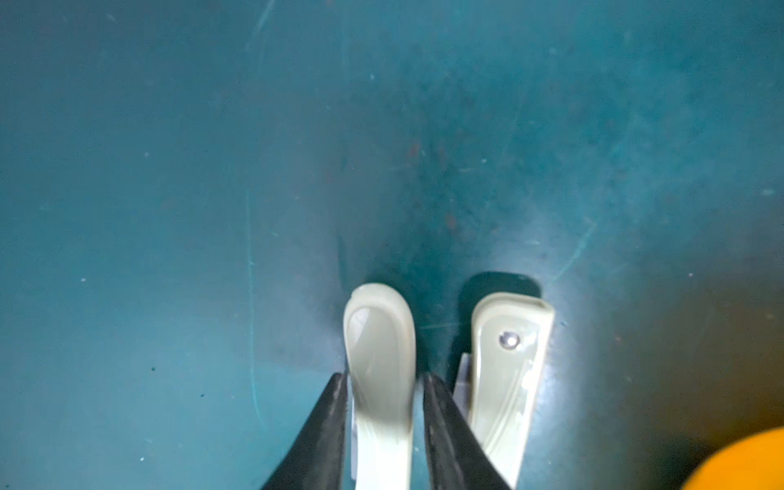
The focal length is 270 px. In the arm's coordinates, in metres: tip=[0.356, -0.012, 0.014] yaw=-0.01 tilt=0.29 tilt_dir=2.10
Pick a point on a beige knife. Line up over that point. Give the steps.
Beige knife: at (382, 348)
Where the gripper would land: (388, 393)
Gap right in the image ≈ -0.001 m
Gap up in the image ≈ 0.021 m
Image right, in the arm's axes = (cos(yaw), sin(yaw)) = (cos(-0.01), sin(-0.01)) = (1.000, -0.010)
Image up, in the arm's axes = (-sin(yaw), cos(yaw)) = (0.010, 1.000)
Move = gap right · image right + gap up · image up = -0.001 · (1.000, -0.010) + 0.021 · (0.010, 1.000) = (-0.001, 0.021) m
New position = tip + move = (0.356, -0.012) + (-0.001, 0.021) = (0.355, 0.009) m
Length of the move = √((-0.001)² + 0.021²) = 0.021 m
Already lined up (within 0.02 m)? 0.021 ≥ 0.02, so no
